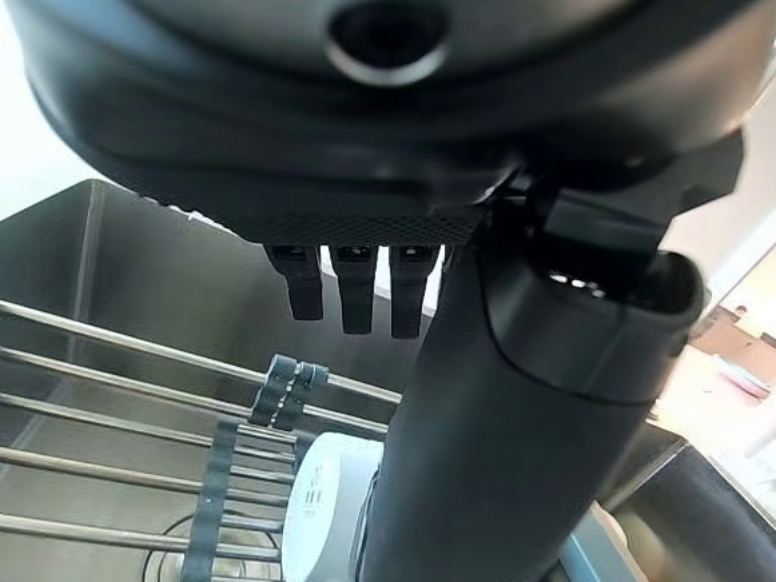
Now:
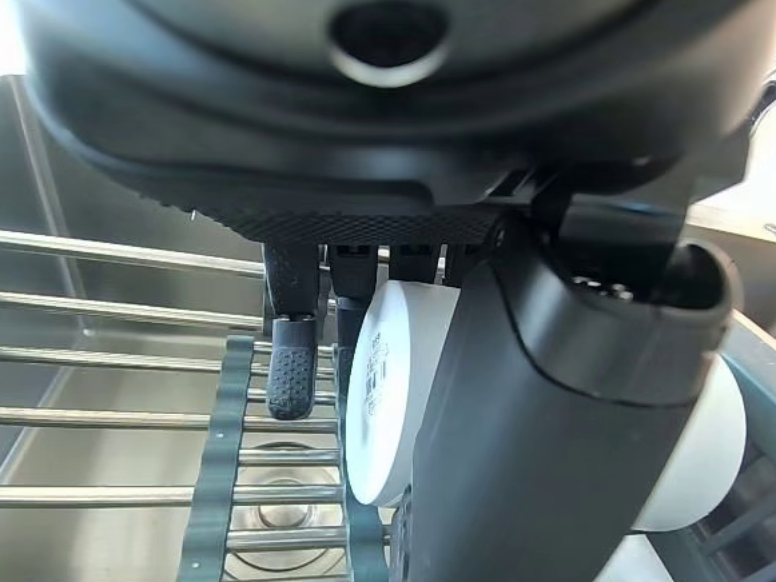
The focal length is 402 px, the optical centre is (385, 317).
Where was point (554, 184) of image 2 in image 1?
on the gripper
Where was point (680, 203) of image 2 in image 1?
on the gripper
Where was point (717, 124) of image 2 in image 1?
on the gripper
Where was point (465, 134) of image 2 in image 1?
on the gripper
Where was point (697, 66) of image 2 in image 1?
on the gripper
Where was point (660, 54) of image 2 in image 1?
on the gripper
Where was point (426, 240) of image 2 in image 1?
on the gripper
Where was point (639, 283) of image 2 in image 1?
on the gripper
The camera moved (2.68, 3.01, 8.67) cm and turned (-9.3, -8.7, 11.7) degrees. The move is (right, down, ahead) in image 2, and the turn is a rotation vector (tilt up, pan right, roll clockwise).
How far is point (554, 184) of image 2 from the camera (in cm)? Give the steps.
Match in image 1: it moves with the camera, so can't triangulate
Depth by eye ≈ 5.7 cm
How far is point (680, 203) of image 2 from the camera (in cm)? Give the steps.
Match in image 1: it moves with the camera, so can't triangulate
Depth by eye ≈ 5.4 cm
